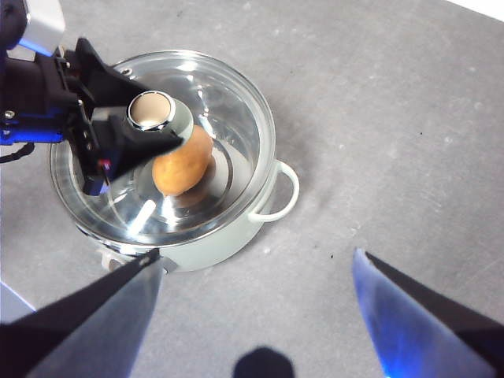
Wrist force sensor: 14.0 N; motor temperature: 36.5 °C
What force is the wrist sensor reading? The wrist force sensor reads 14.0 N.
Sideways, where's the pot seen at 237,237 compared to the fingertips? (in cm) left by 2.3 cm
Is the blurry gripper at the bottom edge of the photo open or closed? The gripper at the bottom edge is open.
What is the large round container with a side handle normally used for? Cooking food
Which way is the potato seen at 183,164 from the fingertips, left or right, and how far? (in cm) left by 8.6 cm
How much should the claw move across and up or down to aim at the spot seen at 151,110? (in cm) left by 9.8 cm, then up by 2.0 cm
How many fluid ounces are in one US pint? 16 fluid ounces
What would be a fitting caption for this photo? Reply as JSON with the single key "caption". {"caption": "A black robotic gripper reaches over a round pot on a grey surface"}
